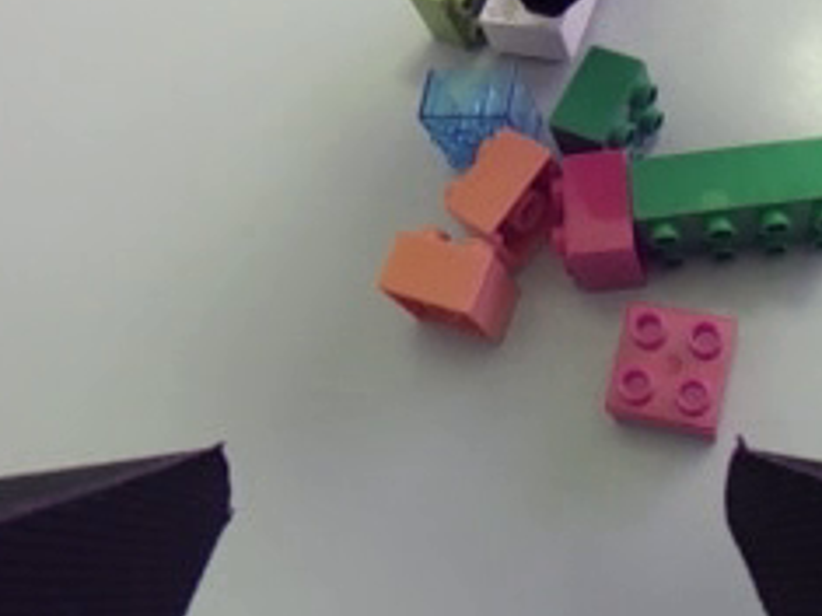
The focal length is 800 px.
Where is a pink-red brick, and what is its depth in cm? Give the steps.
Location: (673, 369)
Edge pixels: (657, 430), (683, 310)
Size in pixels = sqrt((683 - 657)^2 + (430 - 310)^2) = 123 px
Real size ≈ 3.4 cm
Depth = focal length * real size / size in pixels = 800 * 3.4 / 123 = 22.1 cm
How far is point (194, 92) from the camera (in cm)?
34.0
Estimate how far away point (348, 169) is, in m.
0.294
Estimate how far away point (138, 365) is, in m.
0.293
